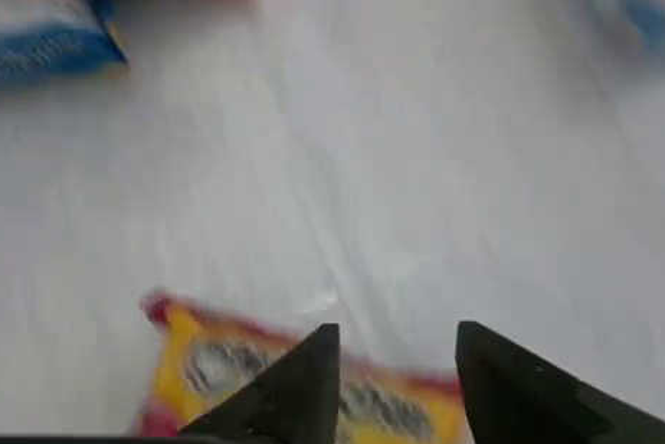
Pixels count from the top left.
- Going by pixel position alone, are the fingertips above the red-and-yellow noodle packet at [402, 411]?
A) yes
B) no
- A
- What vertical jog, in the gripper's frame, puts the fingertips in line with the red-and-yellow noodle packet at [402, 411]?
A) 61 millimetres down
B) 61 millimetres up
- A
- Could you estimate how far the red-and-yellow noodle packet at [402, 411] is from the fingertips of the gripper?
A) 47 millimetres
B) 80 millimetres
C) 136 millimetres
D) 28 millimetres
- B
